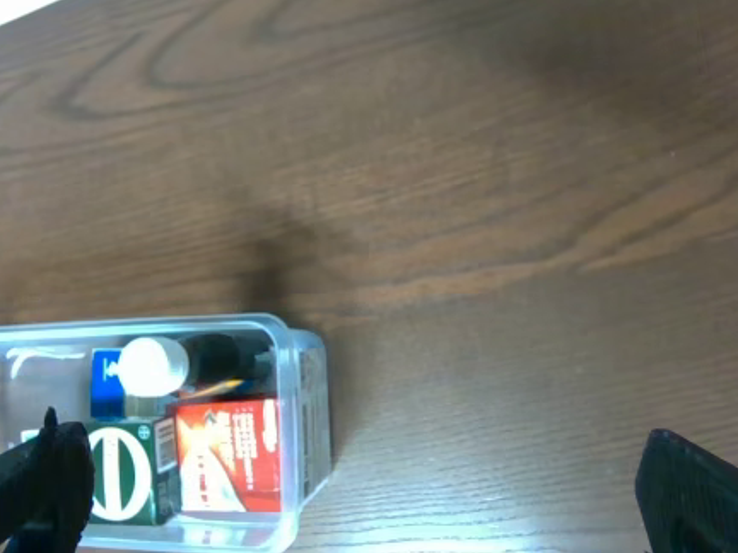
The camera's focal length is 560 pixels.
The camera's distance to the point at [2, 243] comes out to 487 mm.
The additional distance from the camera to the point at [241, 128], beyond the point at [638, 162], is 77 mm.
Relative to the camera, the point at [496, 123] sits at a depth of 384 mm.
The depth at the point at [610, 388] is 351 mm.
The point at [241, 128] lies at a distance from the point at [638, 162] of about 288 mm.
